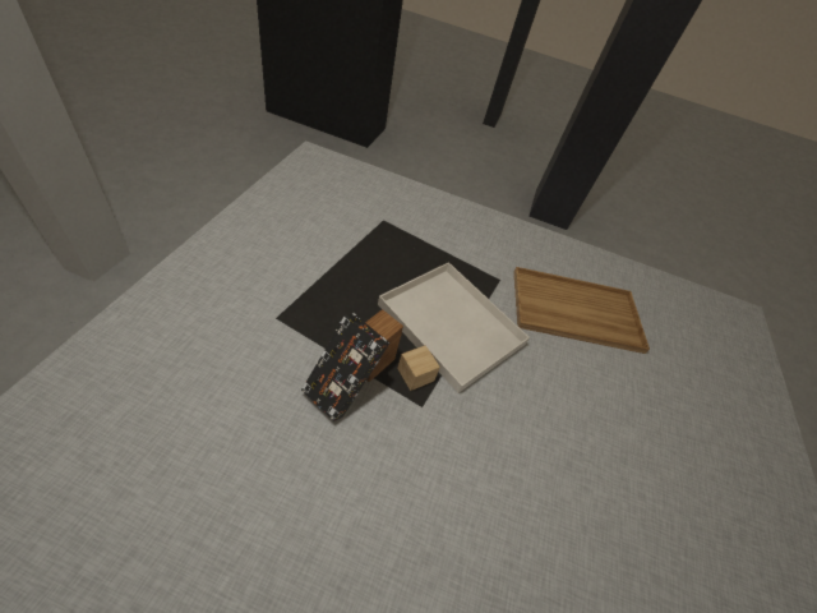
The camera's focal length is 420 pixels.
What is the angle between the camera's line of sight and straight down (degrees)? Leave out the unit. 41
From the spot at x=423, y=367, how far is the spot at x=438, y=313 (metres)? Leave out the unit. 0.163
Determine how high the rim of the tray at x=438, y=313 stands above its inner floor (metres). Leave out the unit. 0.022
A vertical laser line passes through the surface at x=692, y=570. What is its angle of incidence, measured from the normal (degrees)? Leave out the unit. 0
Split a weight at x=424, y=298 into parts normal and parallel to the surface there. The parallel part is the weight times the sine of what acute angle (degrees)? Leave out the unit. 0
